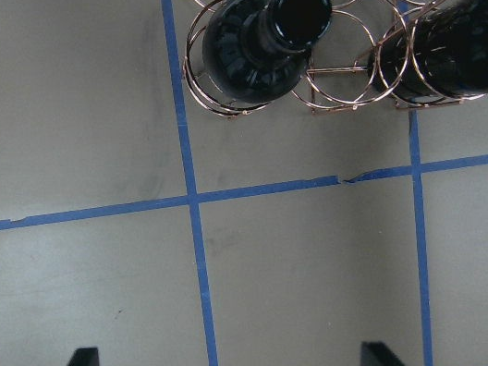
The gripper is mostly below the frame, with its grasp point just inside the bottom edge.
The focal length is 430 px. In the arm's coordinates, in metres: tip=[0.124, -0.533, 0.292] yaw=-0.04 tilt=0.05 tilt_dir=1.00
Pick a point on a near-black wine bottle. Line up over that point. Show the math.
Near-black wine bottle: pixel (262, 34)
Where the gripper would land: (201, 237)
Gap right in the picture ≈ 0.024 m
Gap up in the picture ≈ 0.134 m
Picture right, in the arm's axes = (cos(yaw), sin(yaw)) = (cos(-0.04), sin(-0.04)) = (0.999, -0.040)
Picture up, in the arm's axes = (-sin(yaw), cos(yaw)) = (0.040, 0.999)
Move = gap right · picture right + gap up · picture up = 0.024 · (0.999, -0.040) + 0.134 · (0.040, 0.999) = (0.029, 0.133) m
Target = tip + move = (0.124, -0.533) + (0.029, 0.133) = (0.153, -0.400) m
Distance to move = √(0.029² + 0.133²) = 0.136 m
Lined up to begin with (within 0.02 m)? 0.136 ≥ 0.02, so no
